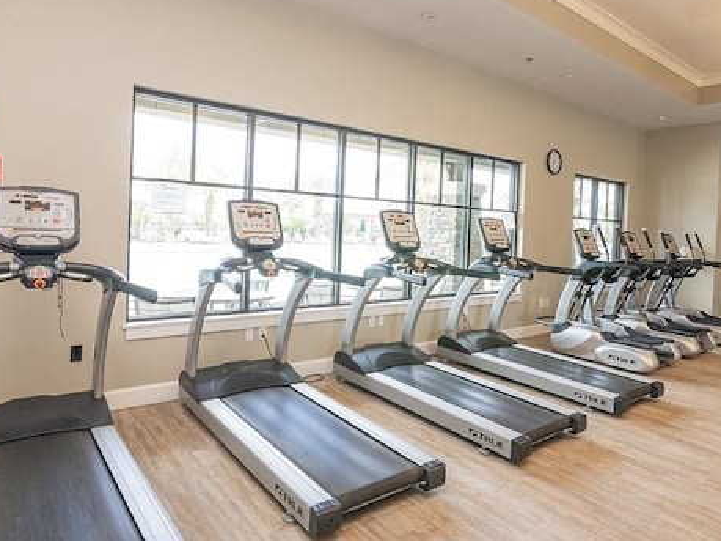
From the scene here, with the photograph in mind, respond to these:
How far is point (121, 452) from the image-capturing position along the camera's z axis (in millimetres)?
2766

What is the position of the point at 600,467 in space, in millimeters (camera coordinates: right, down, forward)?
(1468, 1198, 3105)

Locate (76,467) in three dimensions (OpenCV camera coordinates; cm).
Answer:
(-137, 95, 259)

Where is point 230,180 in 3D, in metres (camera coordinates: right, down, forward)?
(-1.09, -0.77, 4.33)

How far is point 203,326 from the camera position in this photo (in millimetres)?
4142

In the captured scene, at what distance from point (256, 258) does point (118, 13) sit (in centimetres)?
200

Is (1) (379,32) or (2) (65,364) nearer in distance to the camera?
(2) (65,364)

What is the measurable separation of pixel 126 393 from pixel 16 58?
7.78ft

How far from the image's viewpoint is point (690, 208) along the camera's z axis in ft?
27.3

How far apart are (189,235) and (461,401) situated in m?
2.53

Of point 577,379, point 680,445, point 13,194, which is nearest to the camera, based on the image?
point 13,194

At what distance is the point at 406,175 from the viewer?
558cm

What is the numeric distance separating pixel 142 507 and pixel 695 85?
821 centimetres

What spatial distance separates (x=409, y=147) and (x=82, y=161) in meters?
3.18

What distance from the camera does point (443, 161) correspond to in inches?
233

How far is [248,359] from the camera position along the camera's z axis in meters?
4.44

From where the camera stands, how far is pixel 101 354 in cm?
323

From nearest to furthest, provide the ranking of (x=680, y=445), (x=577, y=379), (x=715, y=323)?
(x=680, y=445)
(x=577, y=379)
(x=715, y=323)

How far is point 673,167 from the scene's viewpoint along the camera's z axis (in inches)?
334

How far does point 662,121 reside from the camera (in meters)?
8.04

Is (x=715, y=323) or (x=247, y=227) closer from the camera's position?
(x=247, y=227)

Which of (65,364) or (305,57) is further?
(305,57)

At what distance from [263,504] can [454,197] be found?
172 inches
